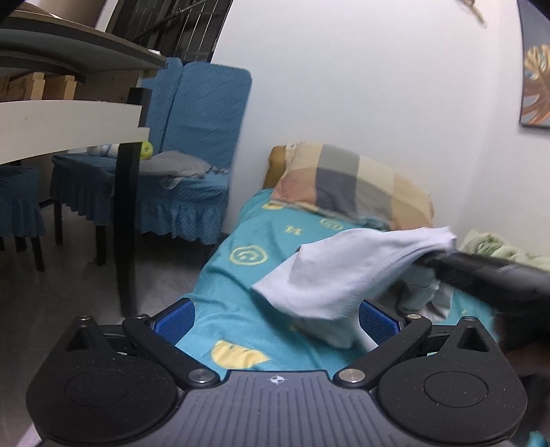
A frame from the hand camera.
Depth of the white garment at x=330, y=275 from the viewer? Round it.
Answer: 0.30m
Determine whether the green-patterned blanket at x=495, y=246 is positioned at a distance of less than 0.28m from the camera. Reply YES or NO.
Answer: NO
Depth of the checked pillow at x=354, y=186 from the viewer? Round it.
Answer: 0.97m
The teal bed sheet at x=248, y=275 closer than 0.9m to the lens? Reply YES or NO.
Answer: YES
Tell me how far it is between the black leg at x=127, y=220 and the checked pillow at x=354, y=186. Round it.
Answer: 0.81m
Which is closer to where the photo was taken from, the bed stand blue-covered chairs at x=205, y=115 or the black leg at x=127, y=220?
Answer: The black leg
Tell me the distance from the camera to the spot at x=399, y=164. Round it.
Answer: 1.18m
